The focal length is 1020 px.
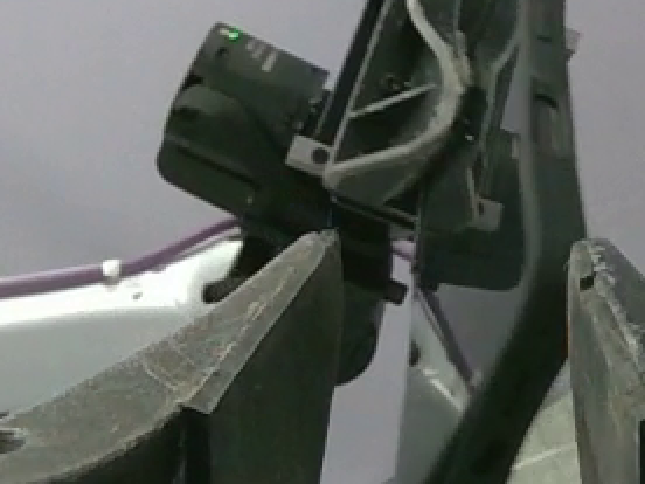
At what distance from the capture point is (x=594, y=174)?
0.795m

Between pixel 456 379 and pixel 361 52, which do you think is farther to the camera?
pixel 361 52

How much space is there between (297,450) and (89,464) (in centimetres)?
4.9

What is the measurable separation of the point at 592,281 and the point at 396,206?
0.702 feet

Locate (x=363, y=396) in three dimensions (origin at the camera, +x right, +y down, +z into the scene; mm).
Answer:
(38, 130, 892)

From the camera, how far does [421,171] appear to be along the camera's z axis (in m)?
0.296

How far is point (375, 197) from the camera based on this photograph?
32.5 centimetres

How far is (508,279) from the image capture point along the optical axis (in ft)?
0.586

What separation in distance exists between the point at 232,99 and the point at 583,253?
1.004ft

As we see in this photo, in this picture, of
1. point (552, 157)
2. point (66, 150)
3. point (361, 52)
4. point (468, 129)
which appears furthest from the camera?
point (66, 150)

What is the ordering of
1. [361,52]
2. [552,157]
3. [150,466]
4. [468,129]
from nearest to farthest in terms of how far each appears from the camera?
[150,466], [552,157], [468,129], [361,52]

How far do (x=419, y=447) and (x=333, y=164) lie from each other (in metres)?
0.147

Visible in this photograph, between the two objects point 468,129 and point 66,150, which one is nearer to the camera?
point 468,129

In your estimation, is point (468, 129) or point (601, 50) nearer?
point (468, 129)

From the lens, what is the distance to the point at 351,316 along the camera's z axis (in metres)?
0.445

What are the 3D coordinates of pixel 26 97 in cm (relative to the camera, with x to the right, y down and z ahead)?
(-22.4, -11.4, 82.4)

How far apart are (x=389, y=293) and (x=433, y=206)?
186 millimetres

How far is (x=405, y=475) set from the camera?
0.675 feet

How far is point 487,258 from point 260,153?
0.782 feet

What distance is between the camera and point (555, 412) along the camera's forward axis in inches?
32.91

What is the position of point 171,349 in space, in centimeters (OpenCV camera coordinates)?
(-1.4, 1.0, 10.5)

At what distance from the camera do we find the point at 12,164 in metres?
0.847

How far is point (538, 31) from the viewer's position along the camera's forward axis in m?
0.220
